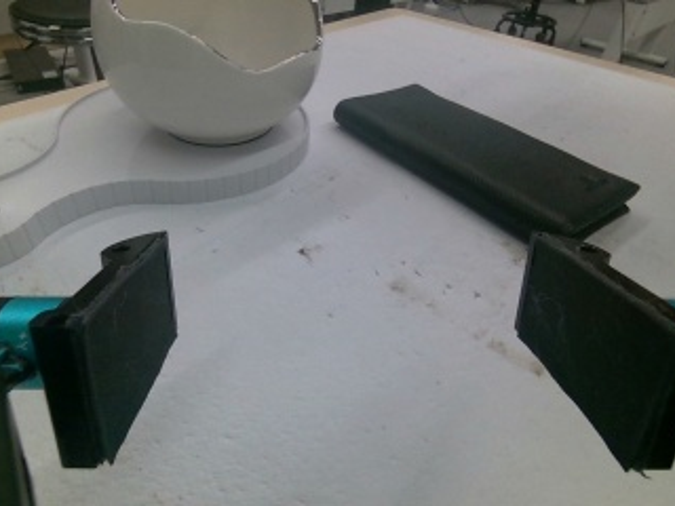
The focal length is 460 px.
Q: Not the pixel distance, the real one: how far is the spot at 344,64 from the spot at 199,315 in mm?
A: 361mm.
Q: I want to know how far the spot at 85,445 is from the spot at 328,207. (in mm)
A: 219mm.
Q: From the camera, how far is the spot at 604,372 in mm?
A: 81mm.
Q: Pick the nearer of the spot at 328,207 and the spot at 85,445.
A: The spot at 85,445.
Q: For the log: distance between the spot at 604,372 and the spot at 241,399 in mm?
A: 126mm.
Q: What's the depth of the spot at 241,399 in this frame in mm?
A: 170mm.
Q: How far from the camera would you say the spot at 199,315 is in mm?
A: 199mm.
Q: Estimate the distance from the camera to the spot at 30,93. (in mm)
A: 1737mm.
